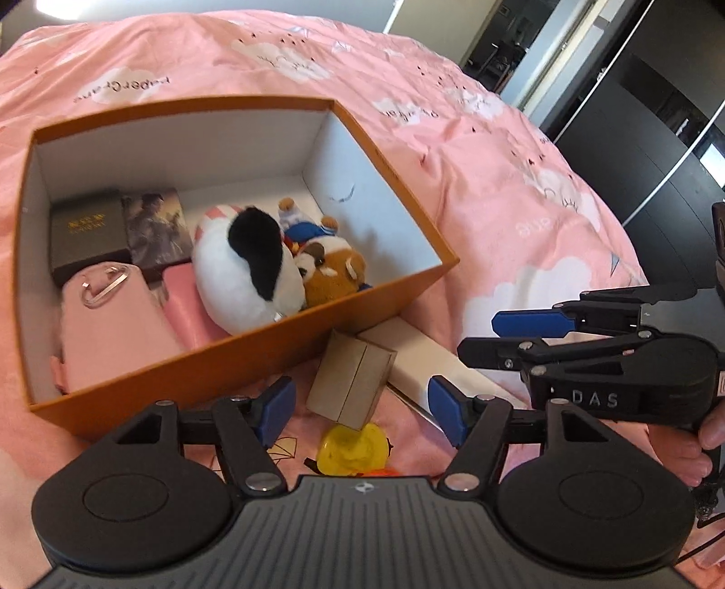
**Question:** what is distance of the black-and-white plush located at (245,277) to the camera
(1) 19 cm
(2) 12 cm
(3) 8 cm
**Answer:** (1) 19 cm

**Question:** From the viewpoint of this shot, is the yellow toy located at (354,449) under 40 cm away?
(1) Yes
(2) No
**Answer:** (1) Yes

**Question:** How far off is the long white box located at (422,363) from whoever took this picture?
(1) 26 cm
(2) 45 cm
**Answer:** (1) 26 cm

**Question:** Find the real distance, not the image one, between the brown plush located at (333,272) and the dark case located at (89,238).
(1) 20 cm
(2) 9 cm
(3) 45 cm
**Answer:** (1) 20 cm

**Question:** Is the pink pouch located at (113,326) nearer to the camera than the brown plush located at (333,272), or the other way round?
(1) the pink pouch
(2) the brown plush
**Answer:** (1) the pink pouch

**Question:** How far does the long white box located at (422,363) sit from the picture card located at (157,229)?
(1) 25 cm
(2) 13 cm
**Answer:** (1) 25 cm

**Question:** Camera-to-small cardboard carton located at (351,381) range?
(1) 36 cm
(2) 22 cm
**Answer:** (2) 22 cm

